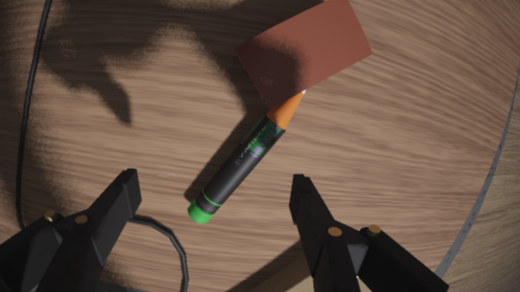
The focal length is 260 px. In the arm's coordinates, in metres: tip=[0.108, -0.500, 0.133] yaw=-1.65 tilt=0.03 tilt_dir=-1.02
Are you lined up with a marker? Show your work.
Marker: at (243, 160)
Going straight down, the gripper lands at: (217, 152)
Offset right in the picture ~ 0.015 m
Offset up in the picture ~ 0.002 m
Picture right, in the arm's axes = (cos(yaw), sin(yaw)) = (cos(-1.65), sin(-1.65)) = (-0.079, -0.997)
Picture up, in the arm's axes = (-sin(yaw), cos(yaw)) = (0.997, -0.079)
Move = offset right * picture right + offset up * picture up = 0.015 * (-0.079, -0.997) + 0.002 * (0.997, -0.079) = (0.001, -0.015) m
Target = tip + move = (0.108, -0.500) + (0.001, -0.015) = (0.109, -0.515) m
Distance to move = sqrt(0.001**2 + (-0.015)**2) = 0.015 m
Lined up (within 0.02 m)? 0.015 < 0.02, so yes
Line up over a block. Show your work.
Block: at (304, 50)
Going straight down, the gripper lands at: (217, 152)
Offset right in the picture ~ 0.041 m
Offset up in the picture ~ 0.064 m
Picture right, in the arm's axes = (cos(yaw), sin(yaw)) = (cos(-1.65), sin(-1.65)) = (-0.079, -0.997)
Picture up, in the arm's axes = (-sin(yaw), cos(yaw)) = (0.997, -0.079)
Move = offset right * picture right + offset up * picture up = 0.041 * (-0.079, -0.997) + 0.064 * (0.997, -0.079) = (0.061, -0.046) m
Target = tip + move = (0.108, -0.500) + (0.061, -0.046) = (0.169, -0.546) m
Distance to move = sqrt(0.061**2 + (-0.046)**2) = 0.076 m
Lined up before moving (within 0.02 m)? 0.076 >= 0.02, so no
